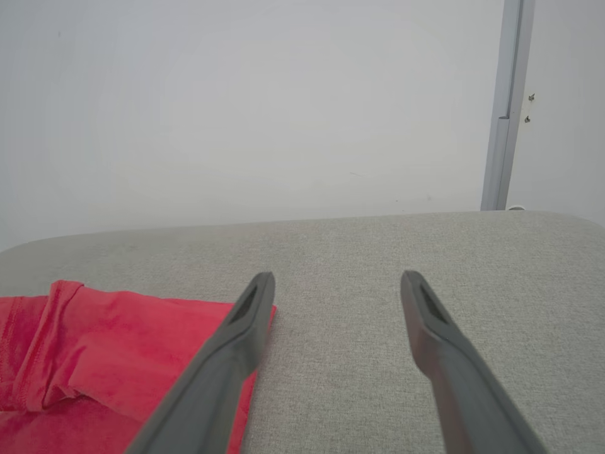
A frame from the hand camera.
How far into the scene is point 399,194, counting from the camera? approximately 24.9 inches
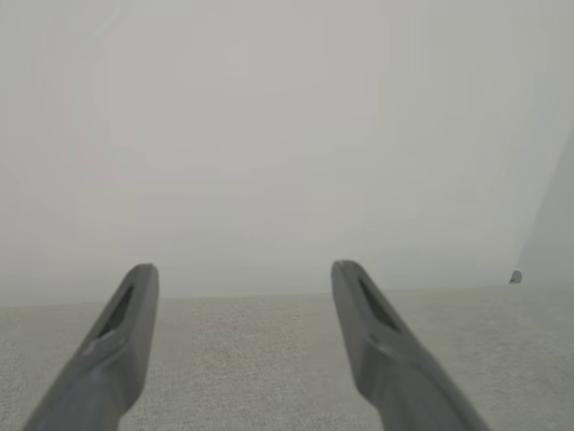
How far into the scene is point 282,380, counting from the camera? approximately 12.1 inches
